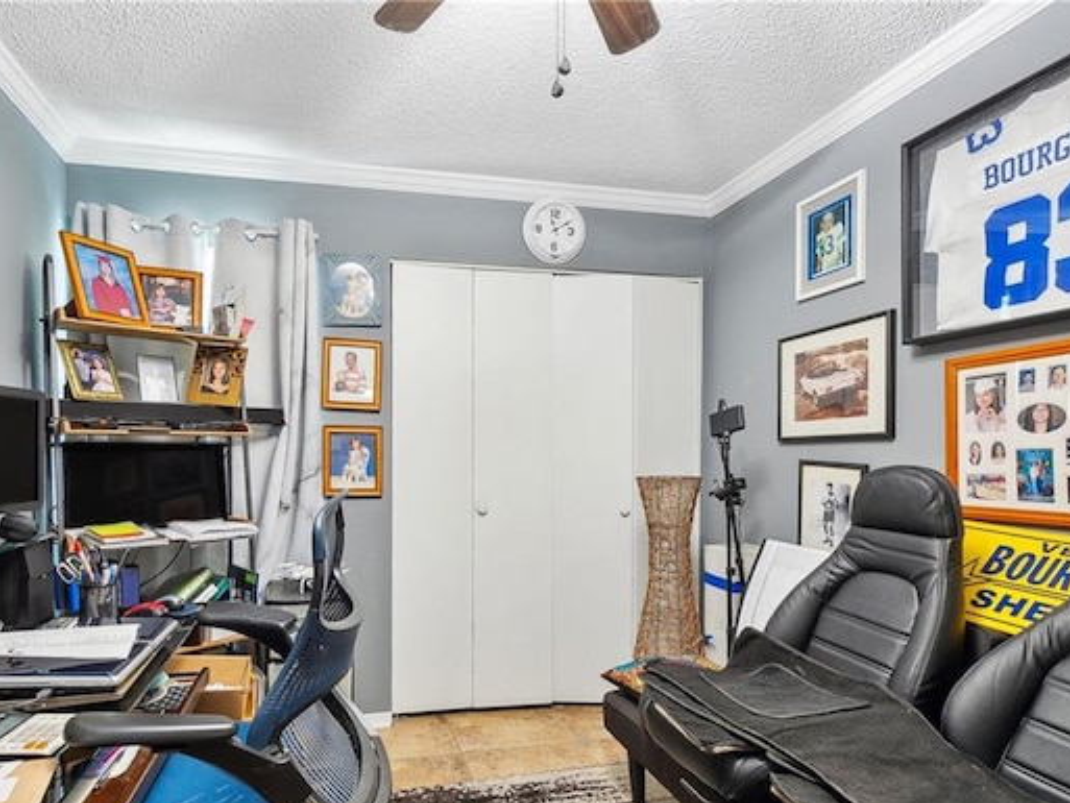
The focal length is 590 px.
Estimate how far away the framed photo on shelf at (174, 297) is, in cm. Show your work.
Endpoints: (143, 297), (202, 297)
Actual size ≈ 25.3 cm
Size in the image = 202 - 143 = 59 px
Depth = focal length · actual size / size in the image = 590 · 25.3 / 59 = 253.0 cm
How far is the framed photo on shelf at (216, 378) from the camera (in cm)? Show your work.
Endpoints: (216, 343), (216, 405)
Actual size ≈ 27.1 cm
Size in the image = 405 - 343 = 62 px
Depth = focal length · actual size / size in the image = 590 · 27.1 / 62 = 257.9 cm
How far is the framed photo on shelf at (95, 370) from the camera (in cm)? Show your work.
Endpoints: (59, 342), (123, 397)
Actual size ≈ 33.5 cm
Size in the image = √((123 - 59)² + (397 - 342)²) = 84 px
Depth = focal length · actual size / size in the image = 590 · 33.5 / 84 = 235.3 cm
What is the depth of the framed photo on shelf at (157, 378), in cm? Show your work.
Endpoints: (157, 356), (157, 402)
Actual size ≈ 19.8 cm
Size in the image = 402 - 356 = 46 px
Depth = focal length · actual size / size in the image = 590 · 19.8 / 46 = 254.0 cm
